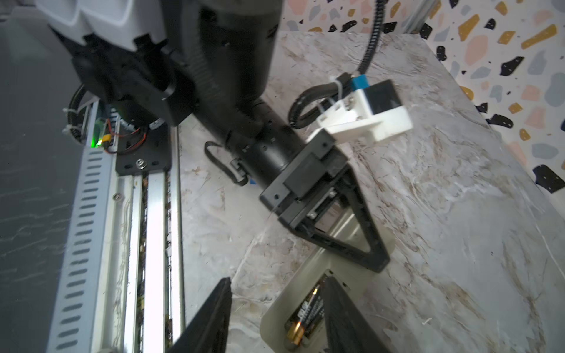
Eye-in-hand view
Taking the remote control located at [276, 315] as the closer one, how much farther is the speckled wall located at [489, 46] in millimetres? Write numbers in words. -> Three hundred thirty-eight millimetres.
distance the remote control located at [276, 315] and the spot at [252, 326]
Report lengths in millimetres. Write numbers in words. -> One hundred five millimetres.
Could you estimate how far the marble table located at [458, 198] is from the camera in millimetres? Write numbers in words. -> Three hundred seventy-five millimetres.
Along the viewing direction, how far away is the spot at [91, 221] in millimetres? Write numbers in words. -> Two hundred fifty-seven millimetres.
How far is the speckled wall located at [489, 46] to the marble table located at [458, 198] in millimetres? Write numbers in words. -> Four hundred fourteen millimetres.
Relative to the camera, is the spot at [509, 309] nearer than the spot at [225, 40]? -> No.
